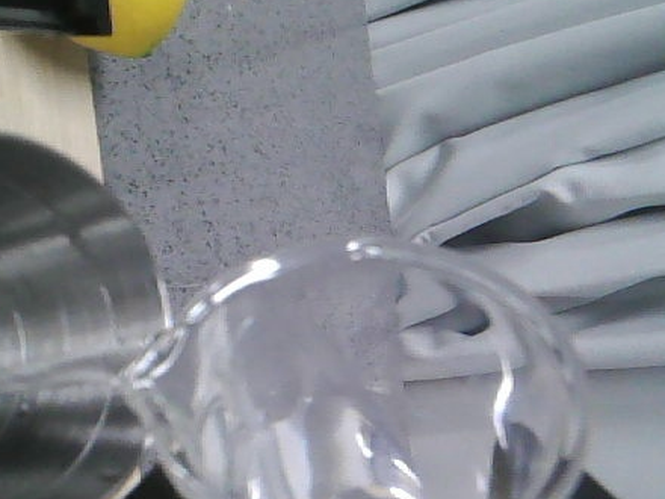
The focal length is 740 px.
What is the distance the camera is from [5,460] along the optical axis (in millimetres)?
100

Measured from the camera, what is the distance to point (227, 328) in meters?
0.107

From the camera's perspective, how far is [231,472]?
113 millimetres

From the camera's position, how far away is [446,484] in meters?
0.128

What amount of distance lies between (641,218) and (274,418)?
1.423ft

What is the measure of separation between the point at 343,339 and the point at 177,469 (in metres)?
0.040

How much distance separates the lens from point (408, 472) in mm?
131

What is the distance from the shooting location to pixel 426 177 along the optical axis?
586 millimetres

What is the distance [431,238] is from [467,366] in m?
0.424

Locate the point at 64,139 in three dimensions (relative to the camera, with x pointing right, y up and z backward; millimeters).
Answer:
(-97, 40, -277)

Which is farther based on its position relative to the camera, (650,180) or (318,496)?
(650,180)

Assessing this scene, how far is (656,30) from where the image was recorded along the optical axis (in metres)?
0.485

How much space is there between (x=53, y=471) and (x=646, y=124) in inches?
18.38

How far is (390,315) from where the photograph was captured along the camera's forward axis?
0.130m

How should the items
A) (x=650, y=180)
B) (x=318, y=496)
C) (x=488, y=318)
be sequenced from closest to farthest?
(x=318, y=496), (x=488, y=318), (x=650, y=180)

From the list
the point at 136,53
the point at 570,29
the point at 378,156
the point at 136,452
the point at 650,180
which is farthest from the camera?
the point at 378,156

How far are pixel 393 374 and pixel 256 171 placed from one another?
0.298m

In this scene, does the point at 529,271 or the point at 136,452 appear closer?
the point at 136,452

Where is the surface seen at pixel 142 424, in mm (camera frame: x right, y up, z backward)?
(-25, -23, -98)

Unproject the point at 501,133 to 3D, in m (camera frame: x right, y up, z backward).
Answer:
(0.126, 0.086, -0.550)

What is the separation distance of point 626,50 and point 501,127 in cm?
10.1

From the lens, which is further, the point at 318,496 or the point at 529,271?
the point at 529,271

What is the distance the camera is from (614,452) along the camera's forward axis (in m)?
0.534
